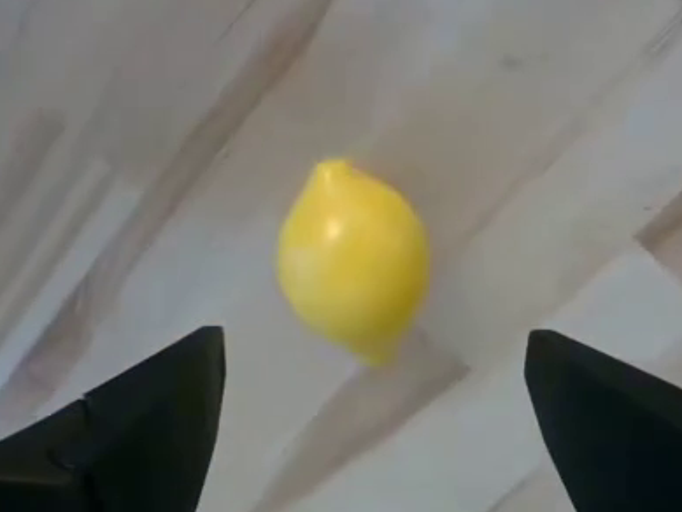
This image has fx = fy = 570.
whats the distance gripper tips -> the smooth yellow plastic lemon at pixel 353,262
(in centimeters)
4.2 cm, roughly.
